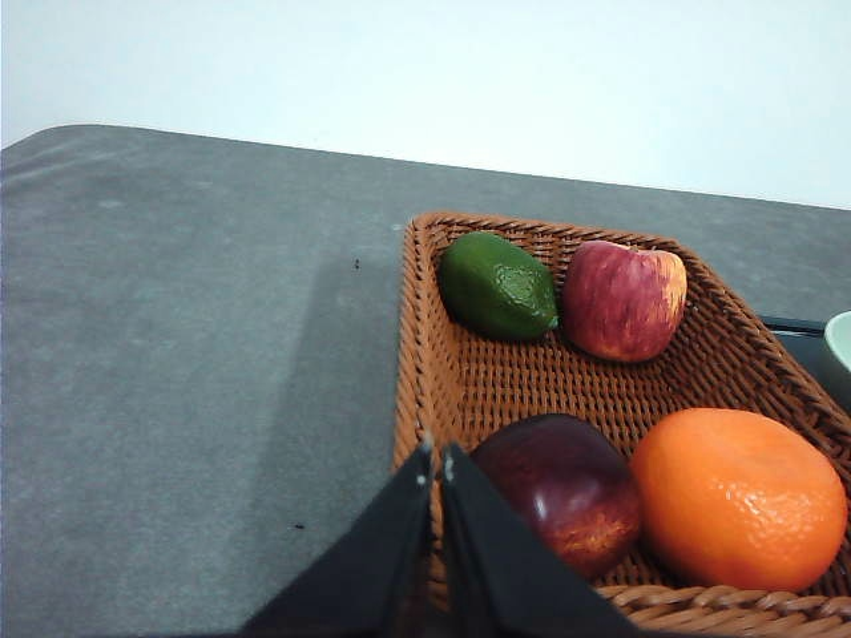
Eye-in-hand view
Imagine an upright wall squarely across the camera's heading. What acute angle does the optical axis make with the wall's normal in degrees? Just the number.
31
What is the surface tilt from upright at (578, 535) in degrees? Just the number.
38
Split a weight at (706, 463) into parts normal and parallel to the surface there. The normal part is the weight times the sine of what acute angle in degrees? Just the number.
65
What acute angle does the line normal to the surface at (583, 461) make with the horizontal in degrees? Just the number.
78
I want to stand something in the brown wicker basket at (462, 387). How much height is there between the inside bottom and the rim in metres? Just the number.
0.056
